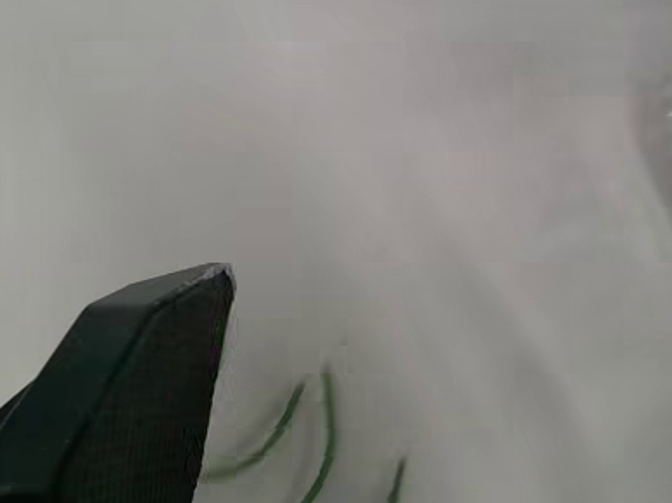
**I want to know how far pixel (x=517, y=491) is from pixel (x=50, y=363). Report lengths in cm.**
Best guess: 15.0 centimeters.

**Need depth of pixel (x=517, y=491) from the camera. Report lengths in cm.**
That's 18.5 centimeters.

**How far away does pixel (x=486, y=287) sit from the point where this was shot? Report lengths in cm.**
Depth: 21.7 centimeters.

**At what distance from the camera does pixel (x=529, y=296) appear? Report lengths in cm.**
Its depth is about 22.1 centimeters.

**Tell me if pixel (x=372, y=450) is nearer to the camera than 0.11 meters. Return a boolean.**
false

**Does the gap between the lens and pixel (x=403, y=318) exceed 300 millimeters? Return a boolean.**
false

